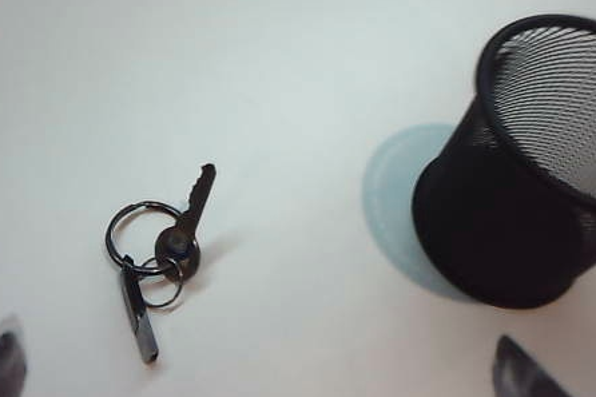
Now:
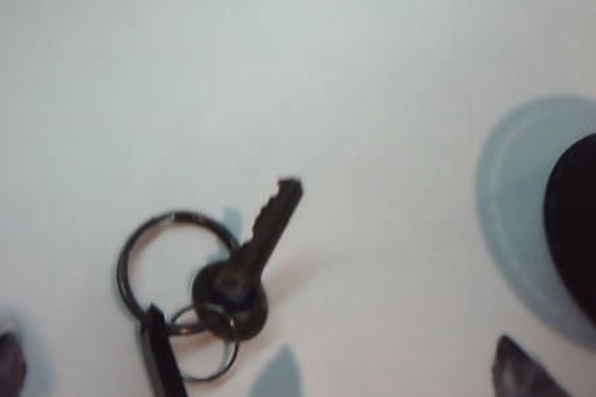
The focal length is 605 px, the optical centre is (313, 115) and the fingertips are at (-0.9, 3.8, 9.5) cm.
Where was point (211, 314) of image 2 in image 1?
[166, 263]
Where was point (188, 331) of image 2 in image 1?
[150, 272]
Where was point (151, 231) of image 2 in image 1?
[130, 216]
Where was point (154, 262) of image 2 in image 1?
[132, 235]
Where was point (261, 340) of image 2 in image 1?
[200, 283]
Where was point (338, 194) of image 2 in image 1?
[260, 190]
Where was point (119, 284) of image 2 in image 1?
[106, 242]
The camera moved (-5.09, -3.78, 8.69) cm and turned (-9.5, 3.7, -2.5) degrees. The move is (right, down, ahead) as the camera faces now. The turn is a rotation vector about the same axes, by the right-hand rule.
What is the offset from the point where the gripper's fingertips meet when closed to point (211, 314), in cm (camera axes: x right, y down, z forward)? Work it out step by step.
In image 1: (166, 263)
Lens distortion: small
Without the rotation = (166, 263) rotated by (9.5, -3.7, 2.5) degrees = (124, 154)
Shift in y = 154 - 314 = -160 px
Pixels from centre = 154 - 115 = 39 px
Depth = (focal length · move down - pixels from centre · move ahead) / shift = (605 · (-3.78) - 39 · 8.69) / (-160) = (-2286.9 - 338.91) / (-160) = -2625.81 / (-160) = 16.4 cm
Right of the camera = (x - centre x) · depth / focal length = (211 - 313) · 16.4 / 605 = -2.8 cm
Down from the camera = (y - centre y) · depth / focal length = (314 - 115) · 16.4 / 605 = 5.4 cm
Offset = (right, down, depth) - fingertips = (-2.8, 5.4, 16.4) - (-0.9, 3.8, 9.5) = (-1.9, 1.6, 6.9) cm
Between the fingers? no
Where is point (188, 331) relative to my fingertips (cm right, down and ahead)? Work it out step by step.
In image 1: (150, 272)
Lens distortion: small
Without the rotation = (150, 272) rotated by (9.5, -3.7, 2.5) degrees = (108, 162)
Shift in y = 162 - 331 = -169 px
Pixels from centre = 162 - 115 = 47 px
Depth = (focal length · move down - pixels from centre · move ahead) / shift = (605 · (-3.78) - 47 · 8.69) / (-169) = (-2286.9 - 408.43) / (-169) = -2695.33 / (-169) = 15.9 cm
Right of the camera = (x - centre x) · depth / focal length = (188 - 313) · 15.9 / 605 = -3.3 cm
Down from the camera = (y - centre y) · depth / focal length = (331 - 115) · 15.9 / 605 = 5.7 cm
Offset = (right, down, depth) - fingertips = (-3.3, 5.7, 15.9) - (-0.9, 3.8, 9.5) = (-2.4, 1.9, 6.4) cm
Between the fingers? no
